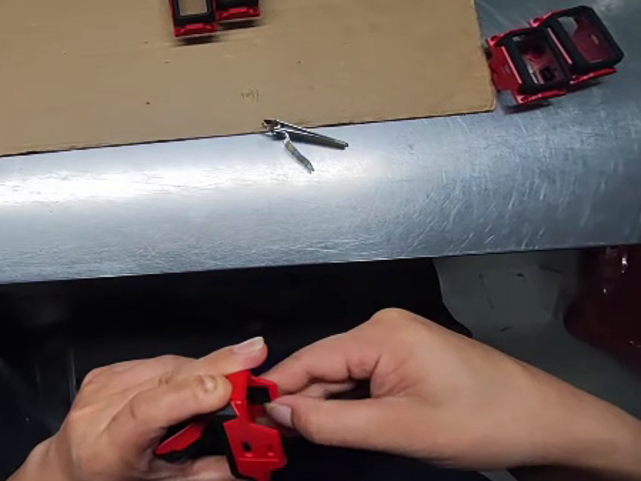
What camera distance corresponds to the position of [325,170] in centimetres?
32.7

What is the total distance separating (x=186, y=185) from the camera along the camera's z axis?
12.10 inches

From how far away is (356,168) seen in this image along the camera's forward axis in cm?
33.2

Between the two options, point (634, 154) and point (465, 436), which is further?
point (634, 154)

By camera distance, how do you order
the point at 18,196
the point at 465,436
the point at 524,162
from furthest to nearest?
the point at 524,162 → the point at 18,196 → the point at 465,436

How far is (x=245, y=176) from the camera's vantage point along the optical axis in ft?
1.034

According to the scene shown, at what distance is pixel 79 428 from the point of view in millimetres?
178

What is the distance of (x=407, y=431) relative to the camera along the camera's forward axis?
18.4 cm

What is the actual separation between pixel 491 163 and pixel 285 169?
0.135m

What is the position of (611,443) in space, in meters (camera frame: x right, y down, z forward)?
(0.100, 0.098, 0.204)

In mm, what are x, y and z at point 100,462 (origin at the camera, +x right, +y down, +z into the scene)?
(-87, 122, 166)

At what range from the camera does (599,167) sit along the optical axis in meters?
0.369

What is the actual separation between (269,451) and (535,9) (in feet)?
1.350

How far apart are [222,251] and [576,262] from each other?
1.174 meters

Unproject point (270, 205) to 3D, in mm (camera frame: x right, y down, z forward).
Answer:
(-35, -32, 316)

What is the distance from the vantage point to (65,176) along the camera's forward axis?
289 millimetres

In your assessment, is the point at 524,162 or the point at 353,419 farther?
the point at 524,162

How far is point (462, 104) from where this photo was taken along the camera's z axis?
350 mm

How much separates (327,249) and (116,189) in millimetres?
157

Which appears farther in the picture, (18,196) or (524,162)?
(524,162)

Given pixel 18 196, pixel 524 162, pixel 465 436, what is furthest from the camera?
pixel 524 162

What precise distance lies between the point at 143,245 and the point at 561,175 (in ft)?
0.932

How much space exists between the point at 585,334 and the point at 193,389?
1220mm
